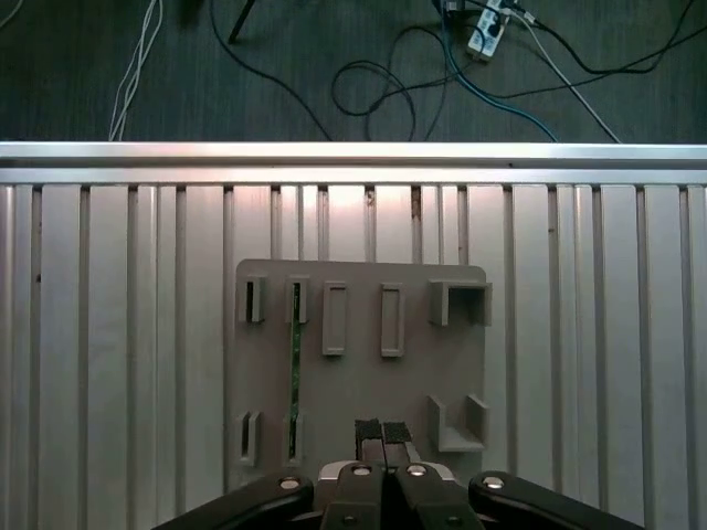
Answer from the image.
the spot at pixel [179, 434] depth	36 centimetres
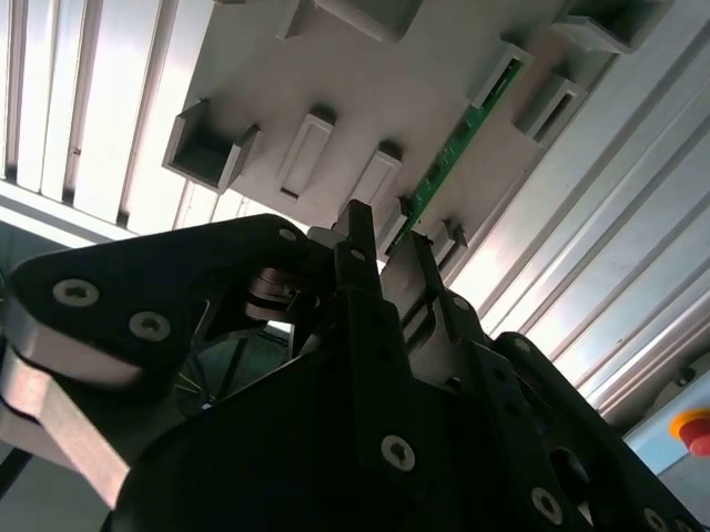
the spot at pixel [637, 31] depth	21 centimetres
